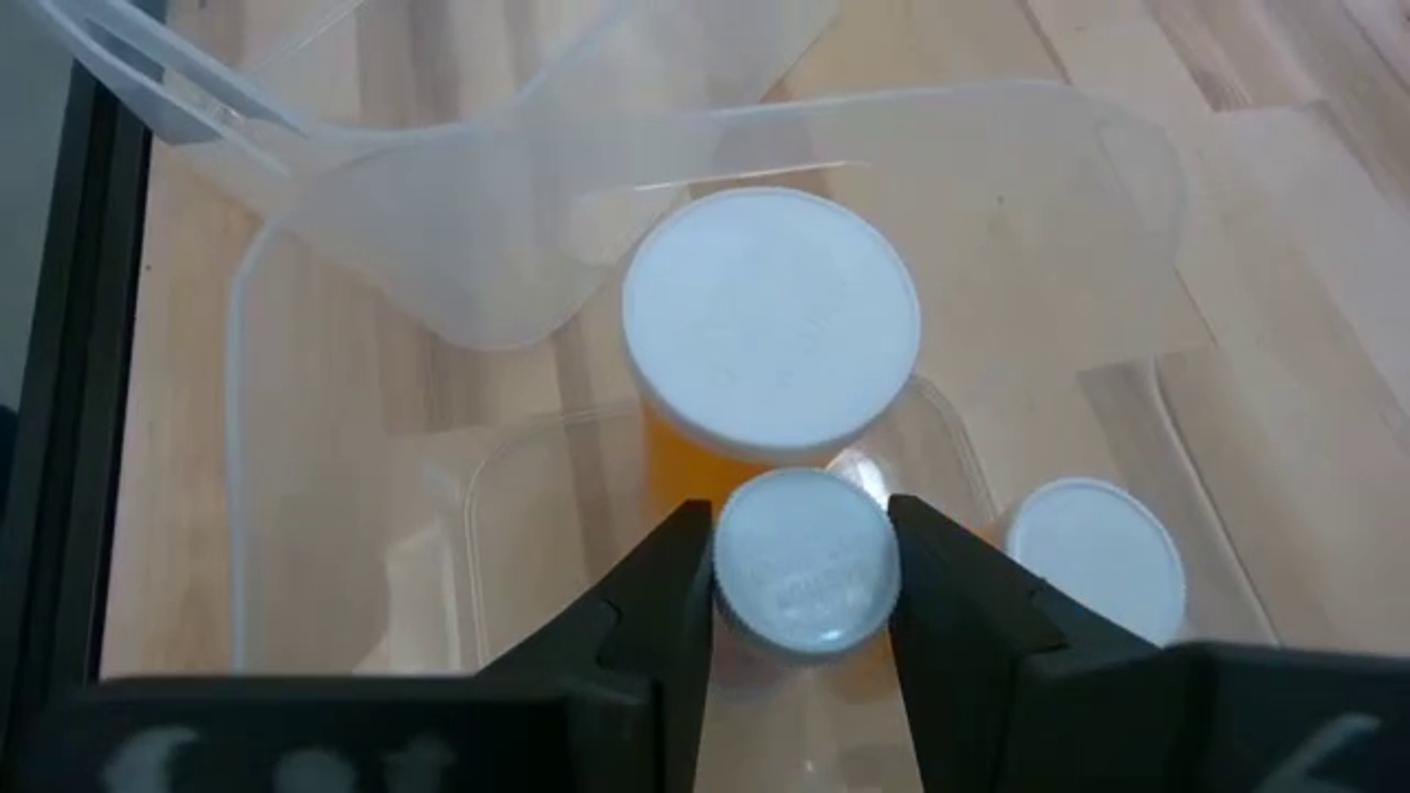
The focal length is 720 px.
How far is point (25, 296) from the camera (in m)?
0.17
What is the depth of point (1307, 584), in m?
0.17
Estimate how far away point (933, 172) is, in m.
0.20
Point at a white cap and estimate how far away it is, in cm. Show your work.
Pixel: (772, 307)
Edge pixels: (624, 324), (919, 324)
Apparent size = 919 - 624 = 295 px
Physical size ~ 4.3 cm
Distance from the camera = focal length * physical size / apparent size = 720 * 4.3 / 295 = 10.5 cm
